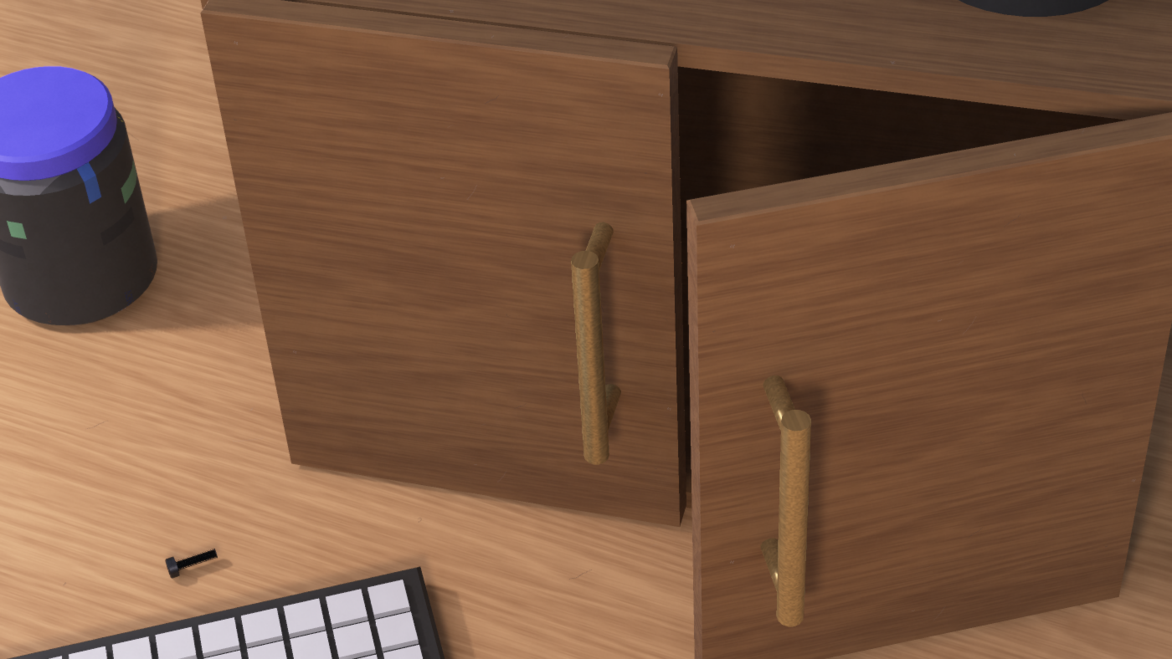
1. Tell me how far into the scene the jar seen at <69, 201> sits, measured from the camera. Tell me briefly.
1090 mm, roughly.
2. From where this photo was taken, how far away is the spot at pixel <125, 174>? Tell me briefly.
I'd say 1113 mm.
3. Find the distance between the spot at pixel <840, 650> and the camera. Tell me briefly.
Its depth is about 972 mm.
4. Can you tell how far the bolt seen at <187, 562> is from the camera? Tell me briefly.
1025 mm from the camera.
